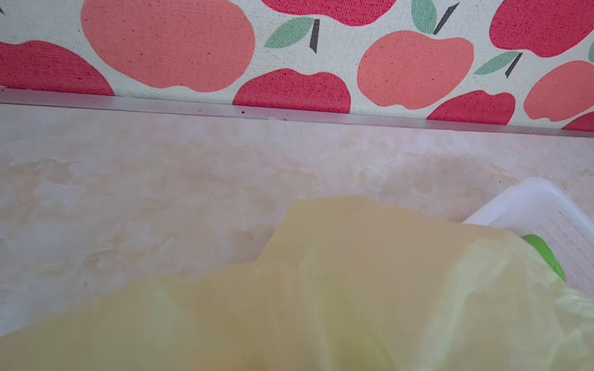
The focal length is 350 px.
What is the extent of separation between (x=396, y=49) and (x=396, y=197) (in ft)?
0.641

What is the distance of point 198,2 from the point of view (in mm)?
391

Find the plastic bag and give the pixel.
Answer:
(155, 362)

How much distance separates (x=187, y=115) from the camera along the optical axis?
46.1 cm

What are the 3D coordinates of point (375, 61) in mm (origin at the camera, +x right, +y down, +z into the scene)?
(115, -167, 490)

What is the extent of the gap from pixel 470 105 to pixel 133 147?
537 millimetres

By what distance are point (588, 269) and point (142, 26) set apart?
57.9 centimetres

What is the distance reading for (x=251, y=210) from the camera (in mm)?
412

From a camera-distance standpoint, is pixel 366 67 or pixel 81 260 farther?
pixel 366 67

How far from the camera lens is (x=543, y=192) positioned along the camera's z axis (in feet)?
1.277

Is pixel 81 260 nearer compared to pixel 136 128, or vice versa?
pixel 81 260

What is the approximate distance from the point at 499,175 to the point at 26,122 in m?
0.646

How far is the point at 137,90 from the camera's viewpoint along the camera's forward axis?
0.473 metres

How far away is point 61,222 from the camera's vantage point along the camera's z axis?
0.360m

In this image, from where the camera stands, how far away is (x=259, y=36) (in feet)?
1.425

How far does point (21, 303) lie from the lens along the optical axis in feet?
1.043

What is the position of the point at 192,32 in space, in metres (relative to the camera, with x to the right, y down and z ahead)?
(-0.122, -0.170, 0.418)
